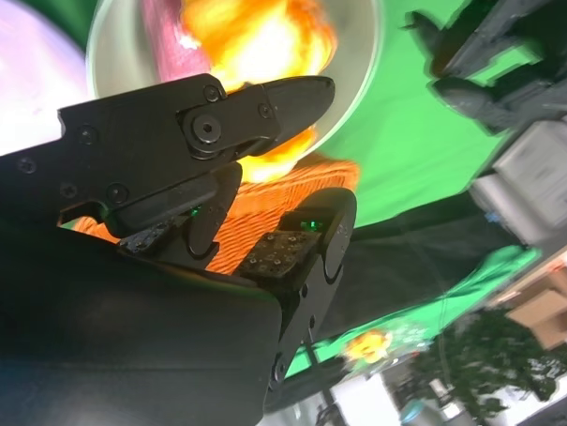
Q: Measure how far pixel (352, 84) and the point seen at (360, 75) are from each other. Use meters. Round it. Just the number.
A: 0.01
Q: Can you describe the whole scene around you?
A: My black gripper reaches in from the left over a bright green surface, close to an orange woven object and a pale round container with yellow-orange and pink things in it. Another dark gripper-like device is at the upper right. Beyond the surface there is a cluttered background with a dark green plant and some brown cardboard.
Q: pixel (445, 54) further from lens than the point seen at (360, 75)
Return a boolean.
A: False
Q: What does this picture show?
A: My black gripper is over a green surface, near a pale round container holding bright yellow-orange and pink items, with an orange woven object beside it.
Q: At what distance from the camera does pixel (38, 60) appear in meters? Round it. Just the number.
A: 0.26
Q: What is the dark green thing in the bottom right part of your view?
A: It looks like a leafy plant.
